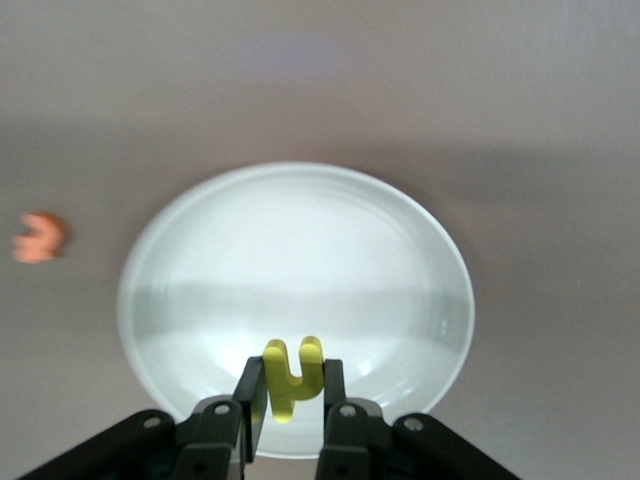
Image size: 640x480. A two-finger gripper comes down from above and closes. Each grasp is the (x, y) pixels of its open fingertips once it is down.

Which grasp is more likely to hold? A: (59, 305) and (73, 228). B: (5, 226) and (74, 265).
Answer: B

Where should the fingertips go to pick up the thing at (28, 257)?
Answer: [[35, 276], [53, 196]]

